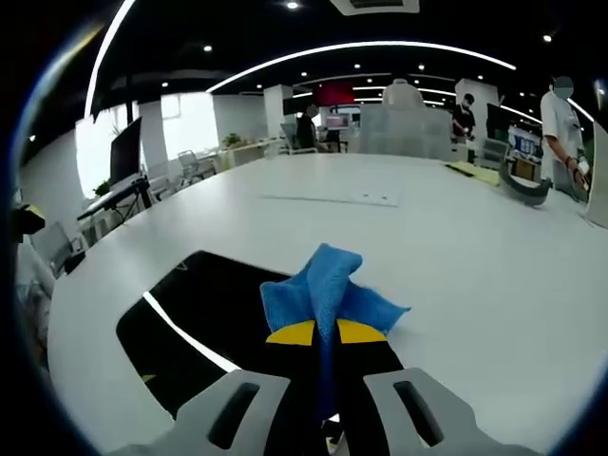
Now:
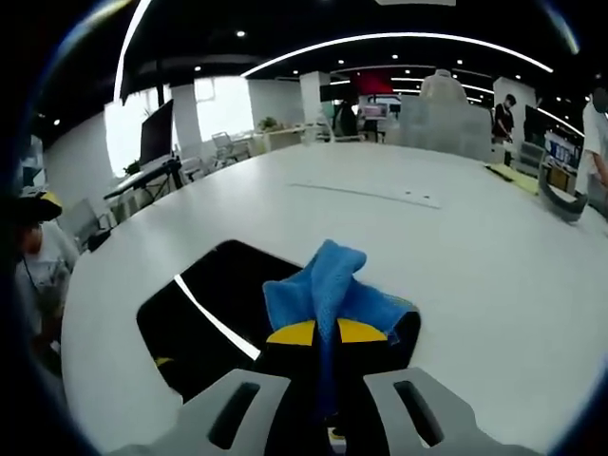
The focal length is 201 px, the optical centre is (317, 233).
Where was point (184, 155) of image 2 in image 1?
[151, 175]
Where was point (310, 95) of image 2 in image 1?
[273, 109]
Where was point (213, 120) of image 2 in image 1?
[178, 138]
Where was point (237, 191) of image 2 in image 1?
[204, 206]
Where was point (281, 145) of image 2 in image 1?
[245, 161]
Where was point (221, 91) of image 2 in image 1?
[187, 108]
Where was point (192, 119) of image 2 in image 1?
[158, 137]
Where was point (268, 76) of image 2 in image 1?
[232, 91]
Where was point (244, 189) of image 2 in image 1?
[210, 204]
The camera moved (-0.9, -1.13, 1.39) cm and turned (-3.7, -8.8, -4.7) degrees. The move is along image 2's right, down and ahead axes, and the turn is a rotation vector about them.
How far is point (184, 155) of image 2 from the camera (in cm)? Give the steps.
In image 1: (151, 175)
Lens distortion: too large to triangulate
Depth by eye ≈ 353.8 cm
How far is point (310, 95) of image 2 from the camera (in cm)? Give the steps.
In image 1: (273, 109)
Lens distortion: too large to triangulate
Depth by eye ≈ 492.0 cm
